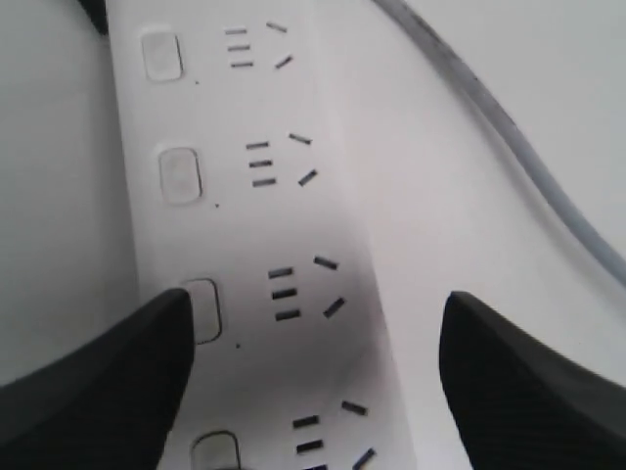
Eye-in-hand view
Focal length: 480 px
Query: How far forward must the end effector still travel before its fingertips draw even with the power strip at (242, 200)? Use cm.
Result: 4.6
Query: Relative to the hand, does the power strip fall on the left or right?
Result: left
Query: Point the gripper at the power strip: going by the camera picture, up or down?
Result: up
